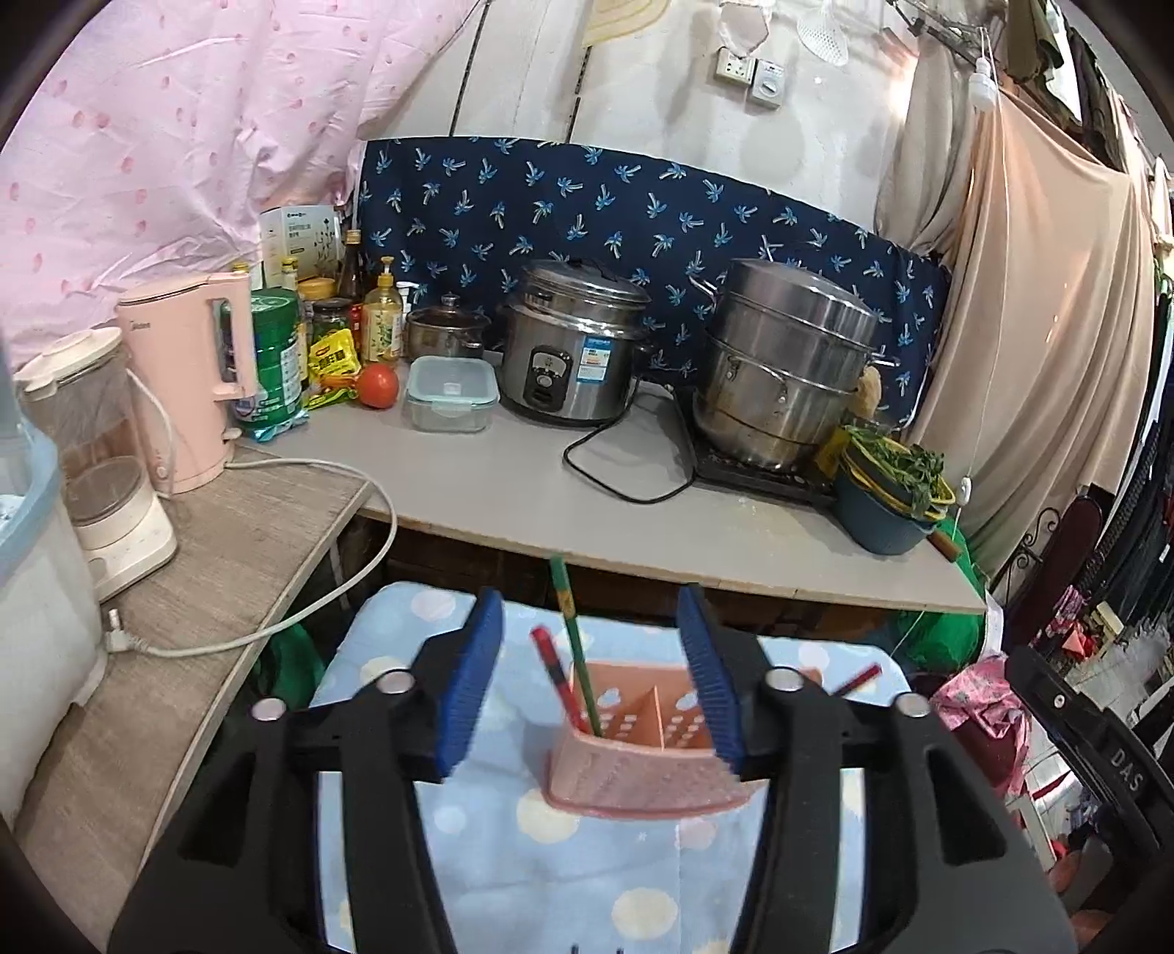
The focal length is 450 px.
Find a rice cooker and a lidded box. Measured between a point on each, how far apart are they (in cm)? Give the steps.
Rice cooker: at (573, 346), depth ~ 69.7 cm
Lidded box: at (452, 393), depth ~ 66.1 cm
Offset in the image plane ~ 20.1 cm
Depth offset = 69.7 - 66.1 = 3.6 cm
Straight-line distance = sqrt(offset in the image plane**2 + depth offset**2) = sqrt(20.1**2 + 3.6**2) = 20.4 cm
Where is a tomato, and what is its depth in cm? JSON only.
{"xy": [378, 386], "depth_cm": 68.3}
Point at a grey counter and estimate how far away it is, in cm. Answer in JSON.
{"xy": [514, 492], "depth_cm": 59.8}
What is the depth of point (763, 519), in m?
0.679
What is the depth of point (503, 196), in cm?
82.5
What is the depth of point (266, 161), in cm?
50.3
